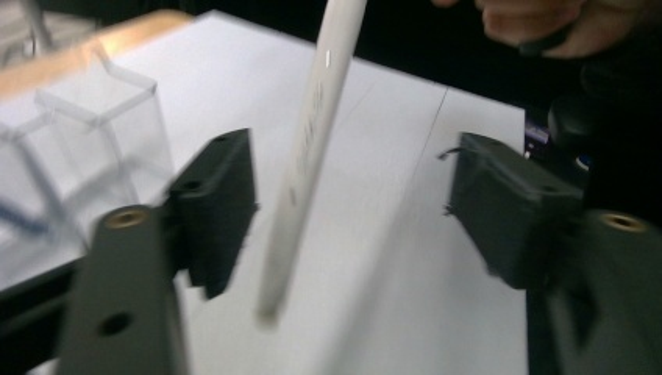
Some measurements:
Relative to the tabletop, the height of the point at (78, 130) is 8.7 cm.
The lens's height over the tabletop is 20.7 cm.
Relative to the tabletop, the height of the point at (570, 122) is 6.3 cm.
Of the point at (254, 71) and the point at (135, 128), the point at (254, 71) is lower.
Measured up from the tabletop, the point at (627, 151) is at 5.3 cm.
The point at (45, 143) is 8.9 cm above the tabletop.
